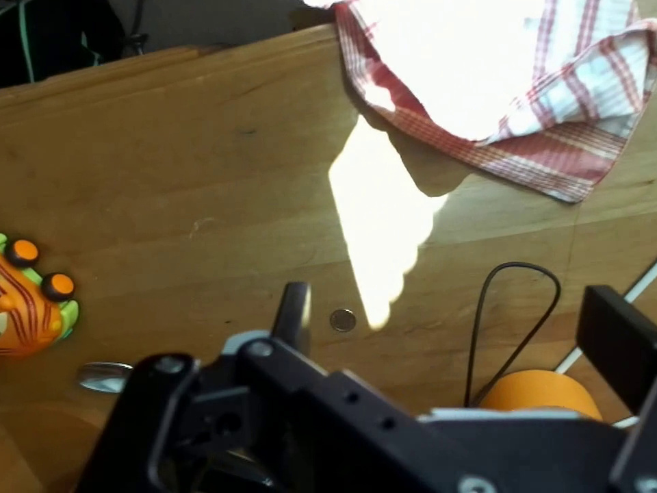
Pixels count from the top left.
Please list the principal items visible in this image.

Checked cloth, toy vehicle, coin, metallic object, orange object with black loop, gripper, wooden surface

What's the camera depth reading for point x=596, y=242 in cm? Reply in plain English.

Along the camera's viewing axis, point x=596, y=242 is 40.8 centimeters out.

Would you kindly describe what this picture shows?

A black robotic gripper is positioned over a sunlit wooden surface on which various small items and a piece of fabric are scattered.

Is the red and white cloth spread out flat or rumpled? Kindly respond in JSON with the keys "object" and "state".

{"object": "cloth", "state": "rumpled"}

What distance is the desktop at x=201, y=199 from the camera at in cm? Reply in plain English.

From the viewpoint of this photo, the desktop at x=201, y=199 is 43.9 centimeters away.

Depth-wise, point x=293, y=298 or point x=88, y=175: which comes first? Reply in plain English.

Between point x=293, y=298 and point x=88, y=175, the one that comes first in depth is point x=293, y=298.

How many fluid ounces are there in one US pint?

One US pint contains 16 US fluid ounces.

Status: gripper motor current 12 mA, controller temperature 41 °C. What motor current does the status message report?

12 mA

